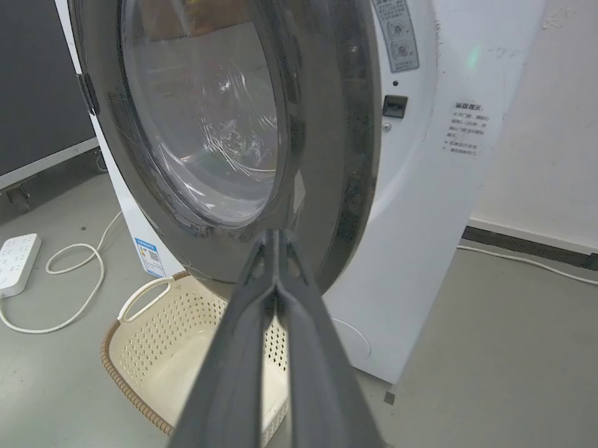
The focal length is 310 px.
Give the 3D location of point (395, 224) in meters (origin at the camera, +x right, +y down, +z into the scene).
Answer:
(0.113, 0.000, 0.370)

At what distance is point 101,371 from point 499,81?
2.441 feet

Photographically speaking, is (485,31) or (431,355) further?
(431,355)

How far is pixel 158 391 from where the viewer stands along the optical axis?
529mm

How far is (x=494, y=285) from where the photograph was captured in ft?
2.559

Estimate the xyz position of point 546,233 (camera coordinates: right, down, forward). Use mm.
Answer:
(634, 23, 825)

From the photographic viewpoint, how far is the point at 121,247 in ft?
2.820

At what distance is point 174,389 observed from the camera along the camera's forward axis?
0.532m

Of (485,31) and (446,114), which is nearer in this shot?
(485,31)

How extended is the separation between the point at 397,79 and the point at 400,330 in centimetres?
33.9

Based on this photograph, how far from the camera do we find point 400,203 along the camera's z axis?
354mm

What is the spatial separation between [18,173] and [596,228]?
1.654 m

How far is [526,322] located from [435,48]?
676mm

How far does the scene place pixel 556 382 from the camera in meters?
0.584

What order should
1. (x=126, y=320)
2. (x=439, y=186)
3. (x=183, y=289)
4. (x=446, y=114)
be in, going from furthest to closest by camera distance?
(x=183, y=289), (x=126, y=320), (x=439, y=186), (x=446, y=114)

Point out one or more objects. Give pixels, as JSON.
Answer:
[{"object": "washing machine door", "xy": [320, 125]}]

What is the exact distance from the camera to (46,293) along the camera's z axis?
70.4 cm

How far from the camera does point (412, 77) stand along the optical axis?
299 millimetres
